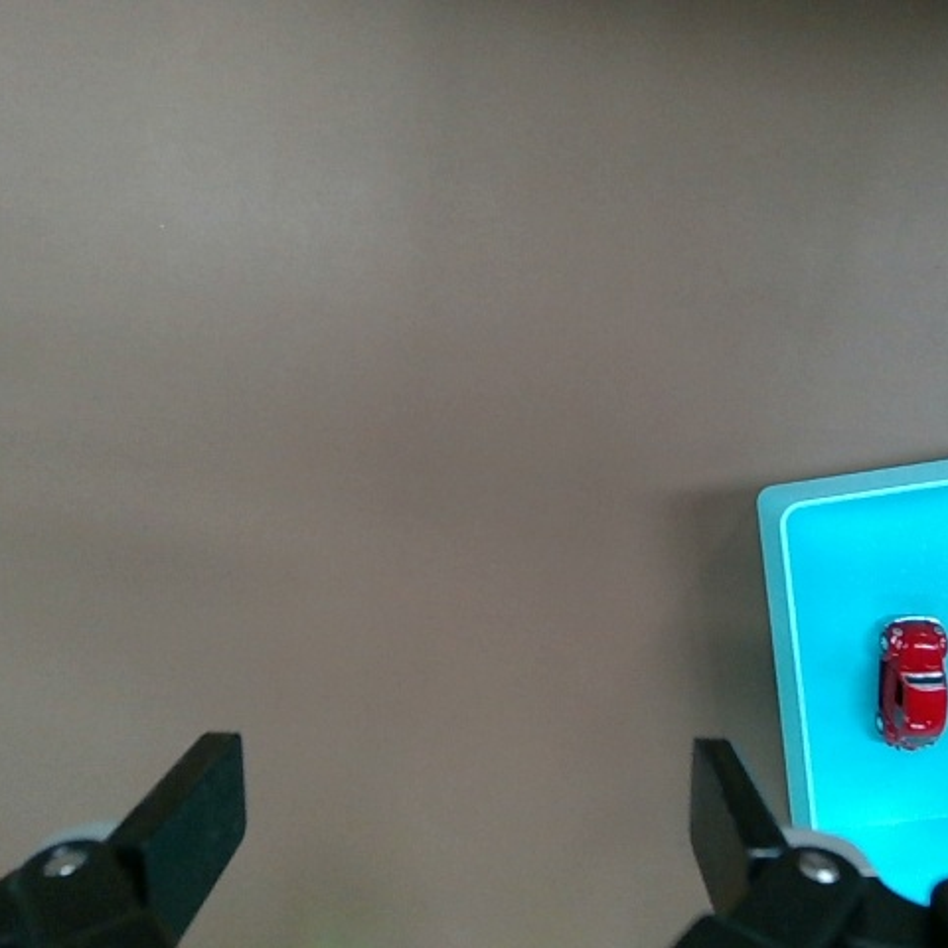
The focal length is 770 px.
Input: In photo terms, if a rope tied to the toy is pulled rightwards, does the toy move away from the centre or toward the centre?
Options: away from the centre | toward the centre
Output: away from the centre
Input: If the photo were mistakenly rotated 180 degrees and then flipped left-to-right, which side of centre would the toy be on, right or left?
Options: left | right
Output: right
